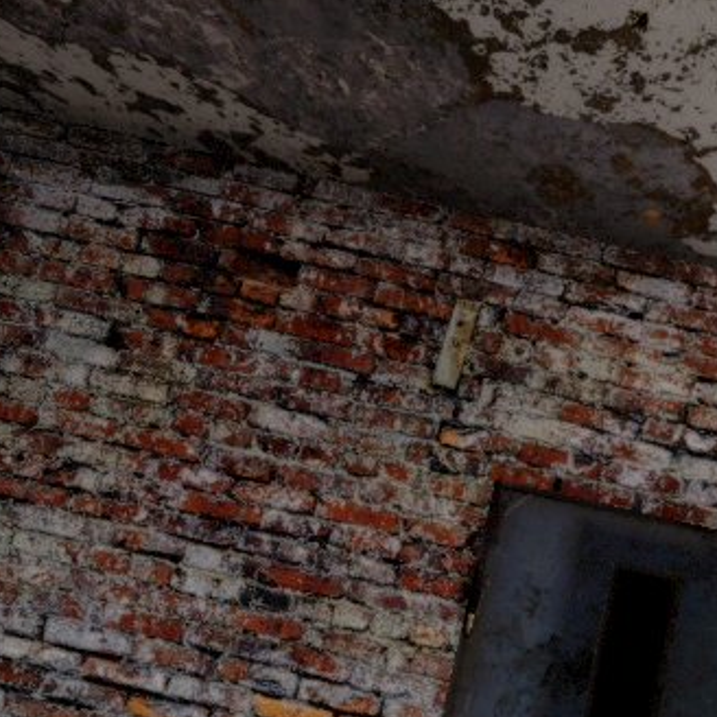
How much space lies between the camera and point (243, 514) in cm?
267

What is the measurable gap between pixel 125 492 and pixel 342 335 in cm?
99

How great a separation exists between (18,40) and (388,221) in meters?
1.29

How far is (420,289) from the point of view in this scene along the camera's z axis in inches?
110

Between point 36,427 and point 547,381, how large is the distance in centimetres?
193

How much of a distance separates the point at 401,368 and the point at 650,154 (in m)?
1.15

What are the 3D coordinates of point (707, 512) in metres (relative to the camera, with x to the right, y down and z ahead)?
(1.30, 0.57, 2.38)

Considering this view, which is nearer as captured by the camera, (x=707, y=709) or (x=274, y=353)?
(x=707, y=709)

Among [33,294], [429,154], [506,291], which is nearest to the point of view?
[429,154]

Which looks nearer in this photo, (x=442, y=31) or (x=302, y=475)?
(x=442, y=31)

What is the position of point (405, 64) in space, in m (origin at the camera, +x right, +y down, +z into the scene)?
(0.15, -0.80, 2.12)

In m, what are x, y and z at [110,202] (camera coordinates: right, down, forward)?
(-0.92, -0.57, 3.08)

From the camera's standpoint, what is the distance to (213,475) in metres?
2.73

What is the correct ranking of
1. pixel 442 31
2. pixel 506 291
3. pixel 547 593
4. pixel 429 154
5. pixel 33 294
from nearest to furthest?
pixel 442 31 < pixel 547 593 < pixel 429 154 < pixel 506 291 < pixel 33 294

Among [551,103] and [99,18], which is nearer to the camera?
[551,103]

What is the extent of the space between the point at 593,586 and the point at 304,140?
6.22 ft

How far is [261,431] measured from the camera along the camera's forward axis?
2741 millimetres

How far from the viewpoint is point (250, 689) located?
8.19 feet

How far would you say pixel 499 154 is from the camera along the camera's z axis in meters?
2.38

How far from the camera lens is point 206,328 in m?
2.88

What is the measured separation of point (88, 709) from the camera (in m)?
2.58

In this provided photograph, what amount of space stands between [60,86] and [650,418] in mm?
2450

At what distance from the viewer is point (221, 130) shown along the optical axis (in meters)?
2.85
